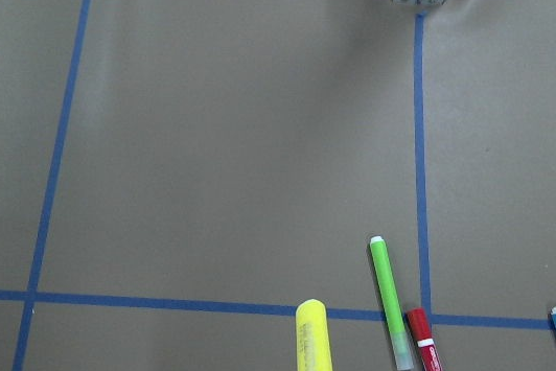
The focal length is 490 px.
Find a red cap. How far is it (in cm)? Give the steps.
Location: (419, 326)
Endpoints: (415, 310), (423, 339)
Size in pixels = sqrt((423 - 415)^2 + (339 - 310)^2) = 30 px
Real size: about 2.9 cm
Distance from the camera = focal length * real size / size in pixels = 490 * 2.9 / 30 = 47.4 cm
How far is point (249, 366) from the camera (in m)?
0.476
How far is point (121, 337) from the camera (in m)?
0.484
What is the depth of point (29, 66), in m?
0.561
